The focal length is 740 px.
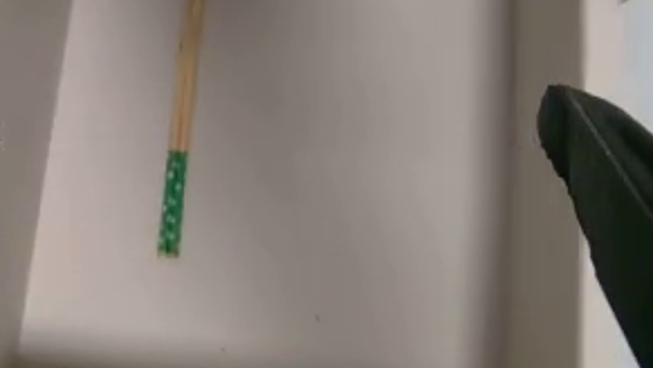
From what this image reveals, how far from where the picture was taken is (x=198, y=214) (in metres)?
0.525

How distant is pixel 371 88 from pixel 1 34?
10.00 inches

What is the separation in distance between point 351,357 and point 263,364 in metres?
0.060

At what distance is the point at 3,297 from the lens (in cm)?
46.7

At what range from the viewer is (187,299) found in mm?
521

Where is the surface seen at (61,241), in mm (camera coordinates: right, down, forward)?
(-192, 42, 515)

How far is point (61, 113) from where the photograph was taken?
515 mm

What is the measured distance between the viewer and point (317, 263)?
52.4cm

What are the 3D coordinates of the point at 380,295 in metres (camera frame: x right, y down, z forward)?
(0.033, 0.075, 0.522)

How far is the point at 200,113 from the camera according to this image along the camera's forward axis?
0.529m

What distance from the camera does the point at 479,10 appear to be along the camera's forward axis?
0.529 m

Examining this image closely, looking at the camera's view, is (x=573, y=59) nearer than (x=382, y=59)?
Yes

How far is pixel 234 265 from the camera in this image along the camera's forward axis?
52.4 centimetres

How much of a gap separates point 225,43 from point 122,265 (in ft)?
0.583

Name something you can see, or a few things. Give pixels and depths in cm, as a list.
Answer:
- chopsticks (182,104): 52.5 cm

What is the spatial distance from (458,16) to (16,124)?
313mm
